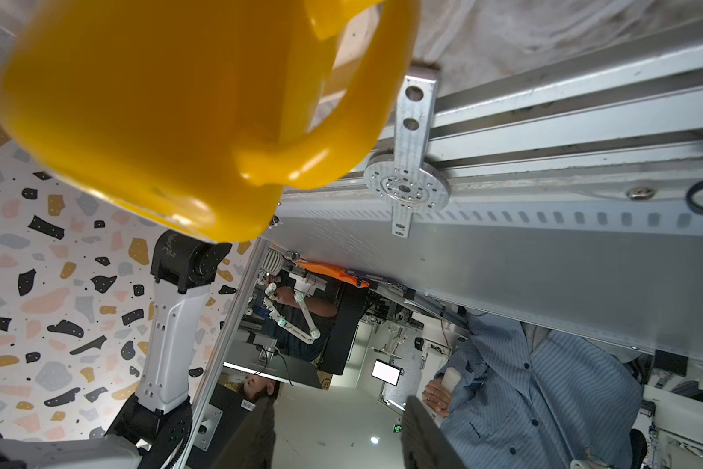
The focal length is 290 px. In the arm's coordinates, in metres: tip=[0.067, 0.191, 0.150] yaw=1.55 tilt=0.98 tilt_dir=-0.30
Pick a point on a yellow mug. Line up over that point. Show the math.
Yellow mug: at (164, 110)
Going straight down, the gripper lands at: (462, 55)
Gap right in the picture ≈ -0.066 m
Gap up in the picture ≈ 0.039 m, ignoring height (the point only appears below the landing spot because of the viewpoint)
Picture right, in the arm's axes = (cos(yaw), sin(yaw)) = (cos(1.55), sin(1.55)) = (0.021, 1.000)
Picture up, in the arm's axes = (-sin(yaw), cos(yaw)) = (-1.000, 0.021)
Move = gap right × picture right + gap up × picture up = -0.066 × (0.021, 1.000) + 0.039 × (-1.000, 0.021) = (-0.040, -0.065) m
New position = tip + move = (0.067, 0.191) + (-0.040, -0.065) = (0.027, 0.126) m
Length of the move = √((-0.040)² + (-0.065)²) = 0.076 m
Lined up to begin with (within 0.02 m)? 0.076 ≥ 0.02, so no
